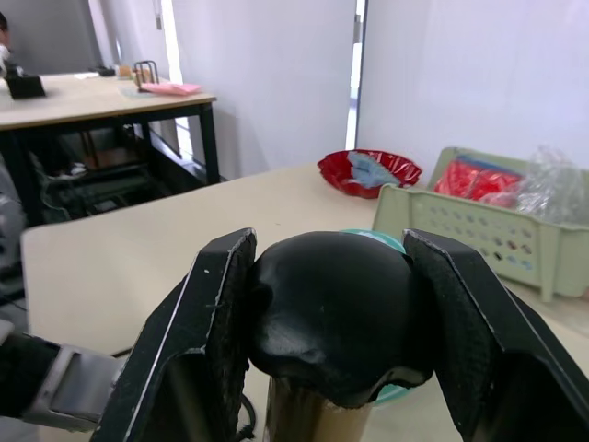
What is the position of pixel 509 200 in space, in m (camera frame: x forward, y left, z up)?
(0.546, -0.331, 0.025)

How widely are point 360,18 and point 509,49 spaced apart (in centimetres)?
39.0

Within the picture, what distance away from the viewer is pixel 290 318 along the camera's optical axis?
2.80 inches

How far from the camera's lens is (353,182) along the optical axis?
0.793 metres

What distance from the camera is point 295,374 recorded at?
2.63 inches

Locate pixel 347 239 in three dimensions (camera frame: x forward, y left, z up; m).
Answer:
(0.087, -0.013, -0.006)

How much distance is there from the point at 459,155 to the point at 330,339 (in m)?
0.725

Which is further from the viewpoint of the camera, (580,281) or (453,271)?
(580,281)

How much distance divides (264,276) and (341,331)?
22 mm

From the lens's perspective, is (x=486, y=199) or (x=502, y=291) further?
(x=486, y=199)

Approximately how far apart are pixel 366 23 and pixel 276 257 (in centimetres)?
96.6

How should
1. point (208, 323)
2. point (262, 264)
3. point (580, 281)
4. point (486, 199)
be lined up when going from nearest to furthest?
1. point (208, 323)
2. point (262, 264)
3. point (580, 281)
4. point (486, 199)

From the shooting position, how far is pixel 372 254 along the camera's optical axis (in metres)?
0.083

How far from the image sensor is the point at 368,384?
64 mm

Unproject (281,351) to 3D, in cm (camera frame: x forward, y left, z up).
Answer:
(6.8, 0.2, -2.6)

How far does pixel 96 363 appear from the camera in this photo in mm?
297

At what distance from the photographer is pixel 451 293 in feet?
0.231

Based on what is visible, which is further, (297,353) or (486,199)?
(486,199)

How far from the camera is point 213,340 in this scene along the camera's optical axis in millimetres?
60

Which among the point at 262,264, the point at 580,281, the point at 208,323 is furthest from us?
the point at 580,281

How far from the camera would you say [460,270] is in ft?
0.228

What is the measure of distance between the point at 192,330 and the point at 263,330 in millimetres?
17

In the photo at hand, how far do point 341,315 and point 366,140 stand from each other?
979 mm
